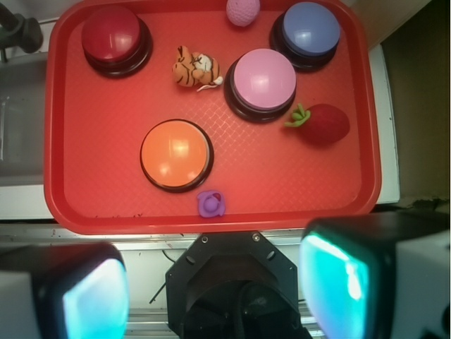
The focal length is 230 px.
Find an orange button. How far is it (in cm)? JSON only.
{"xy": [175, 151], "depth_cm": 25.3}
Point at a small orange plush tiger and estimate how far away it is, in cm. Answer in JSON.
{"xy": [194, 69], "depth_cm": 26.5}
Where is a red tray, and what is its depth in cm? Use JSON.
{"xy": [106, 177], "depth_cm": 28.5}
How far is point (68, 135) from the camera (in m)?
0.287
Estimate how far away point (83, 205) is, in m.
0.282
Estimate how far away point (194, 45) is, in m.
0.297
